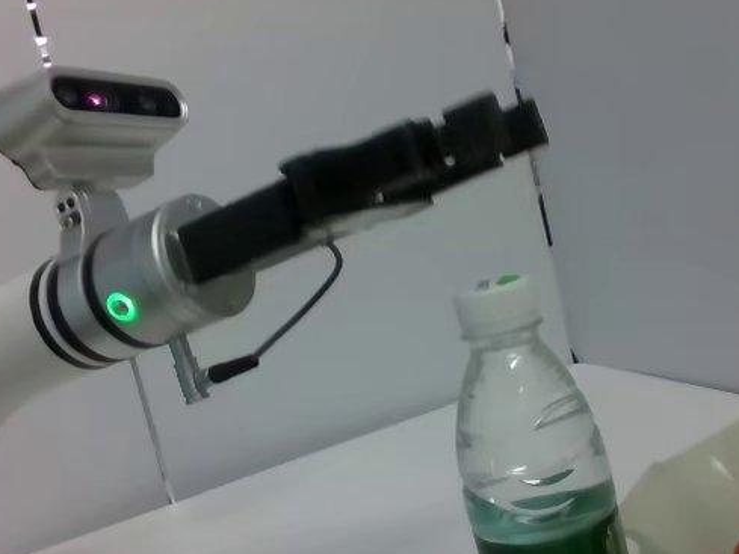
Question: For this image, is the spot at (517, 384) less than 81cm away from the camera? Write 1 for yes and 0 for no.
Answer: 1

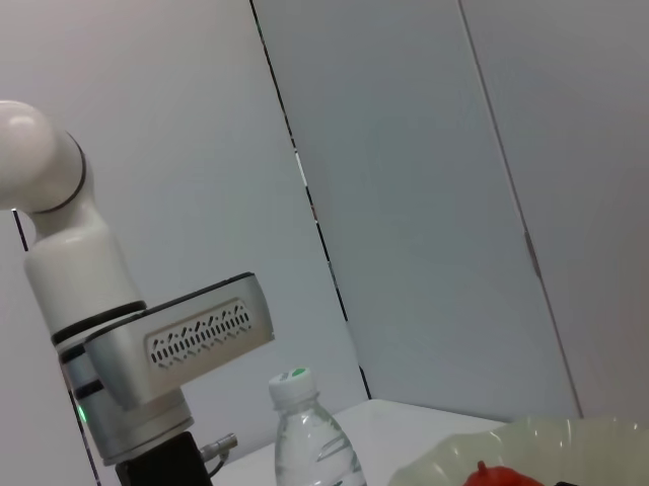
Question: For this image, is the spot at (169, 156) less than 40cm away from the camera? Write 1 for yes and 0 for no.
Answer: 0

